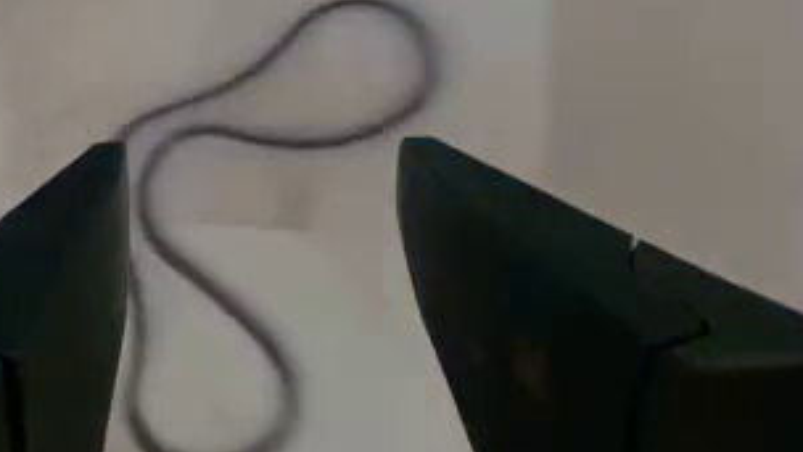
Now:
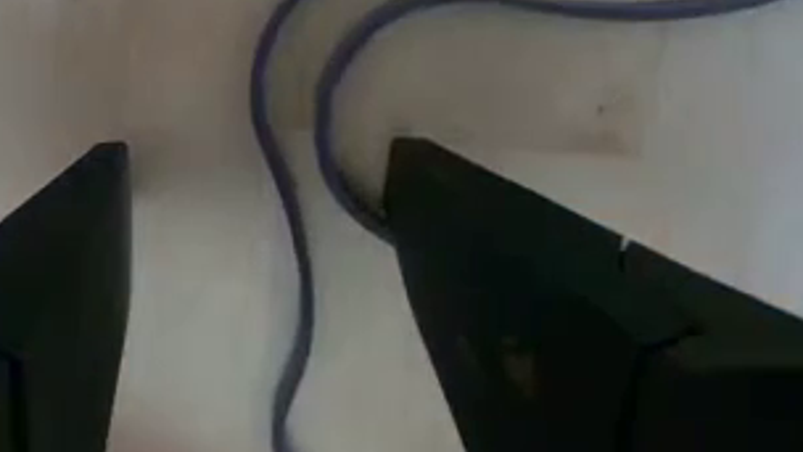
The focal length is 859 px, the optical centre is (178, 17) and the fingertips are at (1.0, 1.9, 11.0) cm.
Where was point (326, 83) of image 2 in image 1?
[143, 185]
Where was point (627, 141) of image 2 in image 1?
[304, 222]
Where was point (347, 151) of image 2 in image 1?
[157, 224]
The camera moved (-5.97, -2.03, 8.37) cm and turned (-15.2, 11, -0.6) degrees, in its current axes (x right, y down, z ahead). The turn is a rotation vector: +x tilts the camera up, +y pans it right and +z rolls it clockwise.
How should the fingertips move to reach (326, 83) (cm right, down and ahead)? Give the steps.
In image 1: (143, 185)
Lens distortion: small
With the camera's turn undone = (143, 185) rotated by (15.2, -11, 0.6) degrees = (-25, -46)
Disparity in x = -25 - 326 = -351 px
Pixels from centre = -25 - 178 = -203 px
Depth = (focal length × move right - pixels from centre × move ahead) / disparity = (859 × (-5.97) - (-203) × 8.37) / (-351) = (-5128.23 - (-1699.11)) / (-351) = -3429.12 / (-351) = 9.8 cm
Right of the camera = (x - centre x) × depth / focal length = (326 - 178) × 9.8 / 859 = 1.7 cm
Down from the camera = (y - centre y) × depth / focal length = (83 - 17) × 9.8 / 859 = 0.8 cm
Offset = (right, down, depth) - fingertips = (1.7, 0.8, 9.8) - (1.0, 1.9, 11.0) = (0.7, -1.1, -1.2) cm
If I closed now, would that point be between the fingertips? maybe
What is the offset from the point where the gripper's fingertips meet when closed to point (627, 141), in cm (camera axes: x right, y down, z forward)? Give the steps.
In image 1: (304, 222)
Lens distortion: small
With the camera's turn undone = (304, 222) rotated by (15.2, -11, 0.6) degrees = (135, -11)
Disparity in x = 135 - 627 = -492 px
Pixels from centre = 135 - 178 = -43 px
Depth = (focal length × move right - pixels from centre × move ahead) / disparity = (859 × (-5.97) - (-43) × 8.37) / (-492) = (-5128.23 - (-359.91)) / (-492) = -4768.32 / (-492) = 9.7 cm
Right of the camera = (x - centre x) × depth / focal length = (627 - 178) × 9.7 / 859 = 5.1 cm
Down from the camera = (y - centre y) × depth / focal length = (141 - 17) × 9.7 / 859 = 1.4 cm
Offset = (right, down, depth) - fingertips = (5.1, 1.4, 9.7) - (1.0, 1.9, 11.0) = (4.1, -0.5, -1.3) cm
If I closed now, would that point be between the fingertips? maybe
